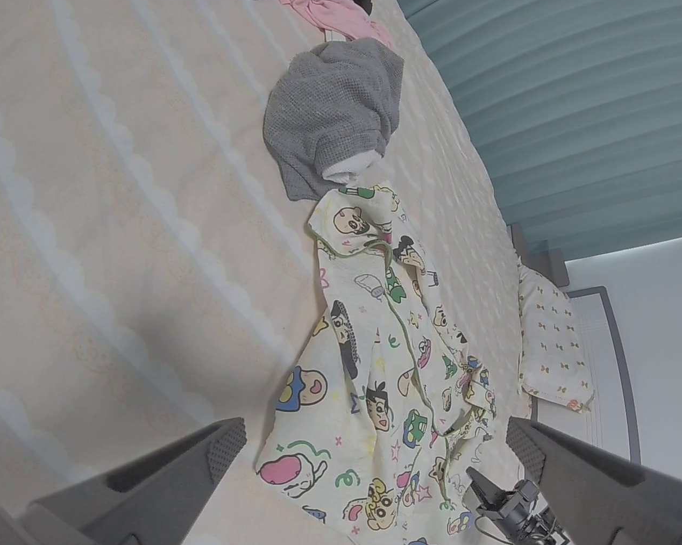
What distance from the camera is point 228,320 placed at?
0.632ft

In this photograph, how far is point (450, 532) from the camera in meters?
0.311

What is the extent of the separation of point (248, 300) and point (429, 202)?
409mm

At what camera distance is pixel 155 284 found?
0.161m

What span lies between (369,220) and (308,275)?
0.100 m

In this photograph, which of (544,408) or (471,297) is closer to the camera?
(471,297)

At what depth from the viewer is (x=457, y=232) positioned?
0.601 m

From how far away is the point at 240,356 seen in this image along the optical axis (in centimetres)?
19.1

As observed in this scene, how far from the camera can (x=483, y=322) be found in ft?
2.015

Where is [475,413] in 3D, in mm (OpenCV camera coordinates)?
(234, 251, 424)

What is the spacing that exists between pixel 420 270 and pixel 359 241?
0.106 m

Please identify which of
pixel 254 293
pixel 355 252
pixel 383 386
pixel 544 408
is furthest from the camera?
pixel 544 408

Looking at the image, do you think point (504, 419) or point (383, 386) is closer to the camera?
point (383, 386)

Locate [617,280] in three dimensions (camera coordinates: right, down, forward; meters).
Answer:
(1.553, 0.032, 1.120)

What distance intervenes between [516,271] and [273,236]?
4.202 ft

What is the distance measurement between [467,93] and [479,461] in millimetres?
1506

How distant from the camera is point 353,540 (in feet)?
0.668

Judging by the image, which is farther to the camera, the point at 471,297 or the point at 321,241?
the point at 471,297

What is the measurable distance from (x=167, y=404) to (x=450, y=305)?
1.494ft

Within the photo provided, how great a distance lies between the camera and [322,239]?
0.904ft

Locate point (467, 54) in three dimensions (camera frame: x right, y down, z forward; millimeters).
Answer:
(567, -1046, 1033)

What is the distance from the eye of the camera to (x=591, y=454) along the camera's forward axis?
43mm

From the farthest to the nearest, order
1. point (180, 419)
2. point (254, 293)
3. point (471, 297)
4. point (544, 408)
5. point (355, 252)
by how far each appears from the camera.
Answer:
point (544, 408), point (471, 297), point (355, 252), point (254, 293), point (180, 419)
